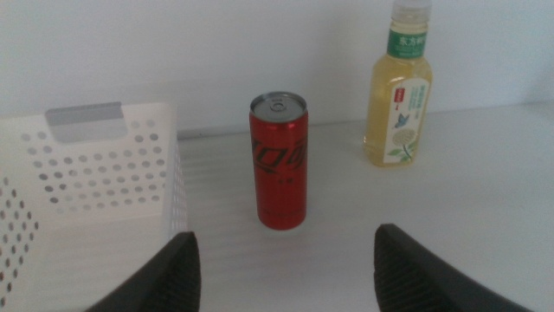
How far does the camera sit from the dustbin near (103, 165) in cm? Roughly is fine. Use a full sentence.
Relative to the camera, the dustbin near (103, 165) sits at a depth of 41 cm.
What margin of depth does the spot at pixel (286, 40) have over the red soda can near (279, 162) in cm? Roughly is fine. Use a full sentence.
With the red soda can near (279, 162) set to zero depth, the spot at pixel (286, 40) sits at 16 cm.
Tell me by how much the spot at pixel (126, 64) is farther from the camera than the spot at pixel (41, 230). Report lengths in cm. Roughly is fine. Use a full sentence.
The extra depth of the spot at pixel (126, 64) over the spot at pixel (41, 230) is 8 cm.
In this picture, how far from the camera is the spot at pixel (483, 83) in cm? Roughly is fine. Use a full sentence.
The distance between the lens and the spot at pixel (483, 83) is 60 cm.
